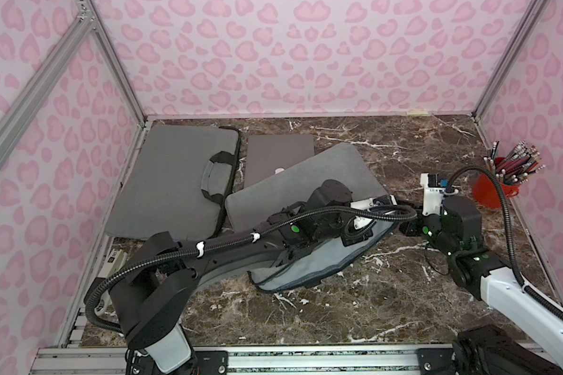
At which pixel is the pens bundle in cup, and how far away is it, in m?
(512, 167), 0.922 m
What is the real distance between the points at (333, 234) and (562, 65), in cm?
75.4
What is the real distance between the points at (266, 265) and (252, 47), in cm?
71.1
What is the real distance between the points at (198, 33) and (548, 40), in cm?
96.6
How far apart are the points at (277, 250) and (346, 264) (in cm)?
33.7
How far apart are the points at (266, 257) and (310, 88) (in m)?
0.741
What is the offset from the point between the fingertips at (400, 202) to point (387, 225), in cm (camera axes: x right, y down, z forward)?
-3.8, 5.0, -2.4
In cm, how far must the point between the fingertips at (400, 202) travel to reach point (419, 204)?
8.1
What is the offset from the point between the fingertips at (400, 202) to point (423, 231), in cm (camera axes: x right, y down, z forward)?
1.3, 4.4, -11.4
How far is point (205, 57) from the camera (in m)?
1.090
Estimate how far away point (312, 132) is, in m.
1.190
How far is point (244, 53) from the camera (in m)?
1.089
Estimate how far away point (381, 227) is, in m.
0.846
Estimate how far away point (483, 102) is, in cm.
121.4
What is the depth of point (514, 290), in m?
0.548
